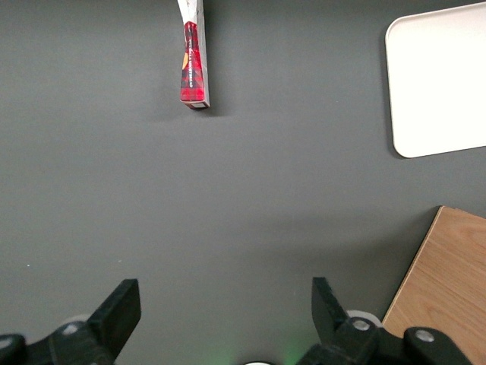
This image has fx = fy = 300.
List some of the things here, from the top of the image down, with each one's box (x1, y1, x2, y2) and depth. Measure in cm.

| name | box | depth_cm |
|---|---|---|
| red white box | [178, 0, 210, 109] | 47.9 |
| white tray | [386, 2, 486, 157] | 56.4 |

